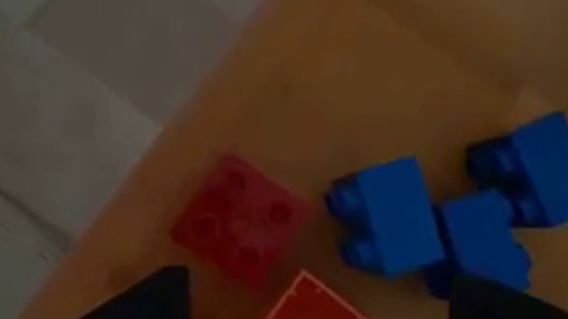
After turning this image a quarter turn clockwise, is the small blue block at pixel (376, 199) above or below the small blue brick at pixel (528, 162)?
(A) below
(B) above
B
A vertical line starts at the photo's centre and slides sideways. To reach a side edge without ever crossing the small blue block at pixel (376, 199), which way should it slide, right or left?
(A) left
(B) right
A
Hooking the small blue brick at pixel (528, 162) and towing it rightward across the picture would take it which way, toward the centre or away from the centre?
(A) away from the centre
(B) toward the centre
A
